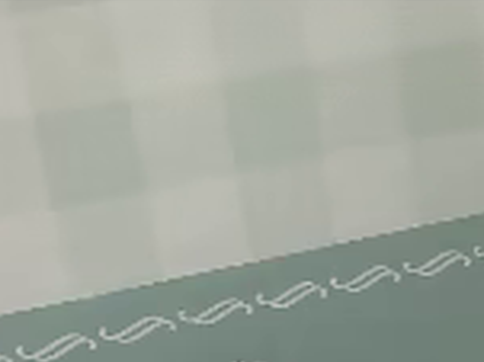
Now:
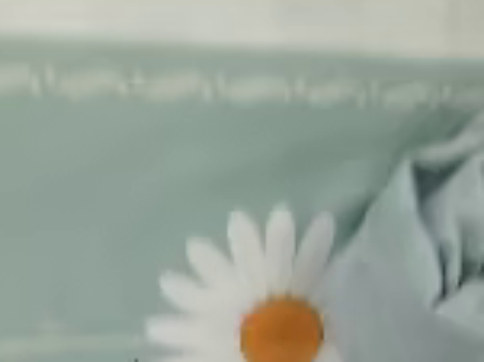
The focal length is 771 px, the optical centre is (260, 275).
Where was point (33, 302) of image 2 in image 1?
out of view
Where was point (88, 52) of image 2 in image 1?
out of view
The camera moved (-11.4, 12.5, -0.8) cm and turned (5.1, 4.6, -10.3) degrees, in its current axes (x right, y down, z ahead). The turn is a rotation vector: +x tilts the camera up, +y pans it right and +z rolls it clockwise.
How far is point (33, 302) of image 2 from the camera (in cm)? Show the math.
Match in image 1: out of view, so can't triangulate
Depth by eye: about 30.9 cm
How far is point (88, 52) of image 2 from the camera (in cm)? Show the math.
Match in image 1: out of view, so can't triangulate
Depth by eye: about 31.0 cm
